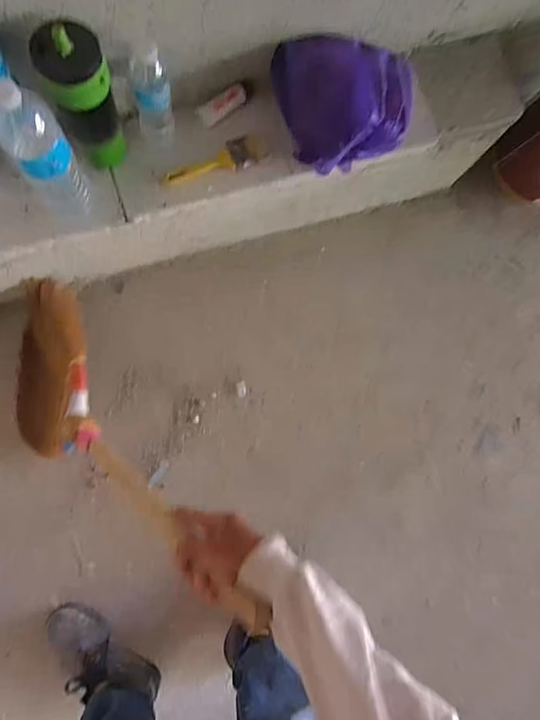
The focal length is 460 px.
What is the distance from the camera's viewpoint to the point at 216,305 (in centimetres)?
105.4

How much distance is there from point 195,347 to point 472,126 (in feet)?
2.34

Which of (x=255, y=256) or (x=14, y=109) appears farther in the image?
(x=255, y=256)

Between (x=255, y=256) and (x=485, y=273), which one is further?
(x=485, y=273)

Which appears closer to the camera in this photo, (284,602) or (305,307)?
(284,602)

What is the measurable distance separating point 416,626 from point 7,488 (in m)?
0.94

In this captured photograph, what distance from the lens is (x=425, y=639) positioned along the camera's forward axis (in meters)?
1.03

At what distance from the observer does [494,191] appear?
1166 mm

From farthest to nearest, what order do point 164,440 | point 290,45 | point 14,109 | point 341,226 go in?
1. point 341,226
2. point 164,440
3. point 290,45
4. point 14,109

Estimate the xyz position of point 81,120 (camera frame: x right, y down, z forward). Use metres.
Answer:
(-0.285, -0.363, 0.692)

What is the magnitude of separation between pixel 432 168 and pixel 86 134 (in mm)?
714

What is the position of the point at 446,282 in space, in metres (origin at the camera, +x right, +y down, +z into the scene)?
(0.440, -0.192, 1.138)

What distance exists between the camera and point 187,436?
100.4 centimetres

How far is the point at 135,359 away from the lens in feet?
3.32

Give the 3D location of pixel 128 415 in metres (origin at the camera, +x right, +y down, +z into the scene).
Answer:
(-0.305, 0.120, 0.983)

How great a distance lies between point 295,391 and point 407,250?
44.3 cm

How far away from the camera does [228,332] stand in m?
1.05

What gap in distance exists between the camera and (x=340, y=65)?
0.73 m

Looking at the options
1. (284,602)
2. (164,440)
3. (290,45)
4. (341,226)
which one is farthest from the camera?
(341,226)

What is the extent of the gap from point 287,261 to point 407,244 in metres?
0.31

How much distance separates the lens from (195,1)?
0.63m

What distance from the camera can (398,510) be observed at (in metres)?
1.07

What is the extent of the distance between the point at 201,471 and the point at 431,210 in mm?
839
